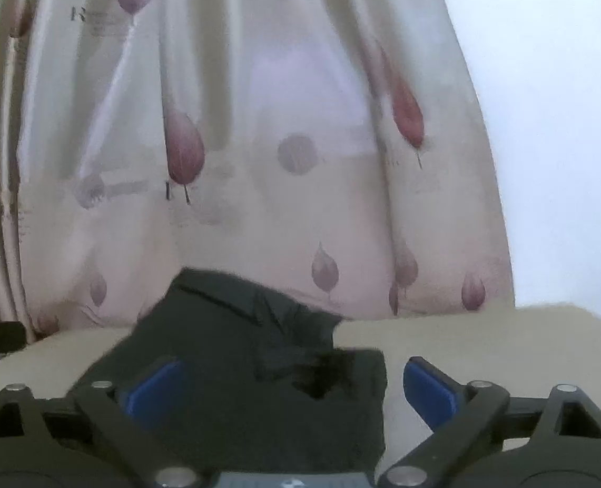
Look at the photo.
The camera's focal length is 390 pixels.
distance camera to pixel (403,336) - 63 cm
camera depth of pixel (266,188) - 75 cm
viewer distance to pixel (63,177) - 75 cm
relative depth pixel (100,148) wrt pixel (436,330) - 12 cm
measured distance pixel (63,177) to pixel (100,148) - 11 cm
